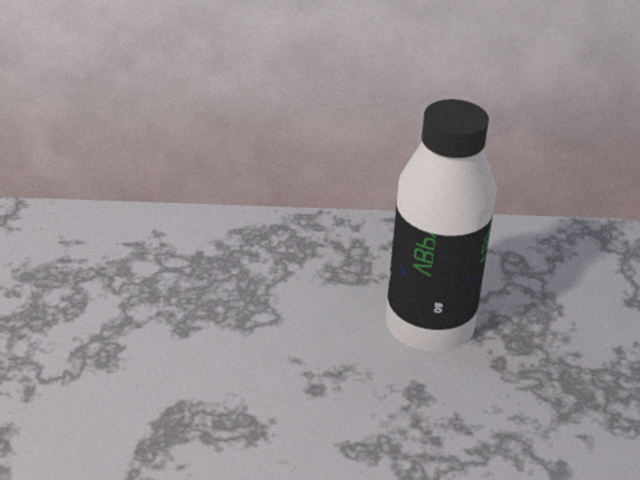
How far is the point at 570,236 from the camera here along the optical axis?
69.9cm

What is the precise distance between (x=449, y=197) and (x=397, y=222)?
0.037m

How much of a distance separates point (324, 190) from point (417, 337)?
207 mm

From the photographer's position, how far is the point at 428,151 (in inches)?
22.17

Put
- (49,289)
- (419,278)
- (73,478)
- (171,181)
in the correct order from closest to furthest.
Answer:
(73,478)
(419,278)
(49,289)
(171,181)

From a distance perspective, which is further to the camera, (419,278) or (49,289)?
(49,289)

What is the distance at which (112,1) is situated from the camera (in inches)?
28.18

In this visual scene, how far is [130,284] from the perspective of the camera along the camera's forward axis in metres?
0.652

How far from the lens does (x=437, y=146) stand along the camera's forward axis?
555mm

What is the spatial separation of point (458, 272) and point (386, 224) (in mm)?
119

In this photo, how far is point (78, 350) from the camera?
2.003 ft

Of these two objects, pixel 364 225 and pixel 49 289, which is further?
pixel 364 225

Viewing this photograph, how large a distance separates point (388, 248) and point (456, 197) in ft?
0.415

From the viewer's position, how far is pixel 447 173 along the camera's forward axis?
56.0cm

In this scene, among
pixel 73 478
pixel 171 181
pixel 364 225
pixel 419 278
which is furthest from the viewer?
pixel 171 181

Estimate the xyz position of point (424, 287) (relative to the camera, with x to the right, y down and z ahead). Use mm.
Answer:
(51, 23, 595)

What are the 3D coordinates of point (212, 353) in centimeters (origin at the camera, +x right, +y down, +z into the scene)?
(-5.4, 5.7, 61.3)

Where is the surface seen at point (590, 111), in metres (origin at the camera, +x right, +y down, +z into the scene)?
(0.170, -0.081, 0.761)

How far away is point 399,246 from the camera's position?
0.594 metres

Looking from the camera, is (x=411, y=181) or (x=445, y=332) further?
(x=445, y=332)

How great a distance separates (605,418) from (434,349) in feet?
0.299

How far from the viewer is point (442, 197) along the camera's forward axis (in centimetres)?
56.3

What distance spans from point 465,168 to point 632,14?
222 millimetres
